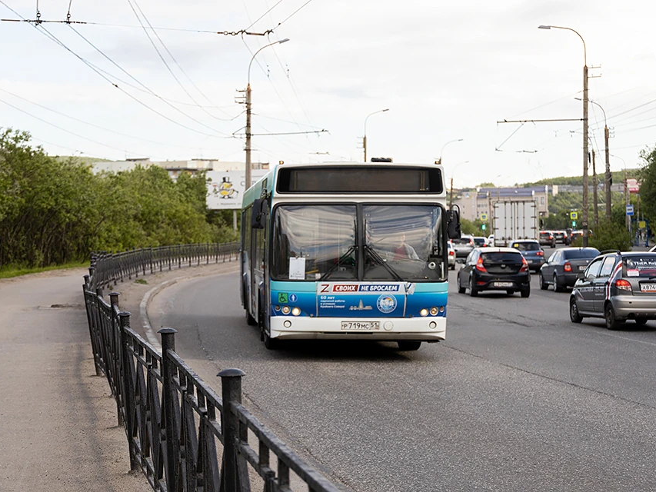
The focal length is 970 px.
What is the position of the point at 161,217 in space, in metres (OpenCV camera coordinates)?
(-12.15, -2.10, 70.66)

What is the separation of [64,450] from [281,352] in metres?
7.37

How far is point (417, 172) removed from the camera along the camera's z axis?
13.9m

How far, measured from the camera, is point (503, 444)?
7.78 metres

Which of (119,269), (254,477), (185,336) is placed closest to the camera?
(254,477)

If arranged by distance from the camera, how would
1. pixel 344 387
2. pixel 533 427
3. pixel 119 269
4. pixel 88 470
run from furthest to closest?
1. pixel 119 269
2. pixel 344 387
3. pixel 533 427
4. pixel 88 470

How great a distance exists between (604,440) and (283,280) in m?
6.47

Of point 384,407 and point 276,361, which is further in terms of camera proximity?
point 276,361

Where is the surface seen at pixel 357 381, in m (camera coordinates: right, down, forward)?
(0.35, 1.63, 11.69)

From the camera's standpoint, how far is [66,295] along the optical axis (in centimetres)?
2748

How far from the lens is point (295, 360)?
13.8 m

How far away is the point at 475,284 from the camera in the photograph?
31.2 m

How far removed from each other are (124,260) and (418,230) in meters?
21.8

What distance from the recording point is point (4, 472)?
6834mm

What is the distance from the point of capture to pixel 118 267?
31788 millimetres

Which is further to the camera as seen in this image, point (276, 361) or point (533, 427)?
point (276, 361)

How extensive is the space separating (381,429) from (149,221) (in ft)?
208

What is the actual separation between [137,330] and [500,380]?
8457 millimetres

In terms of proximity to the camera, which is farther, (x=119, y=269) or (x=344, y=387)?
(x=119, y=269)

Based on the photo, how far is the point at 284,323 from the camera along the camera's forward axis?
1365 centimetres

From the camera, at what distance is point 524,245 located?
47566mm

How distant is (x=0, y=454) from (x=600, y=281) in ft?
50.6

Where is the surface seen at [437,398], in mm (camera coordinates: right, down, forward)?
(1158, 1607, 10258)
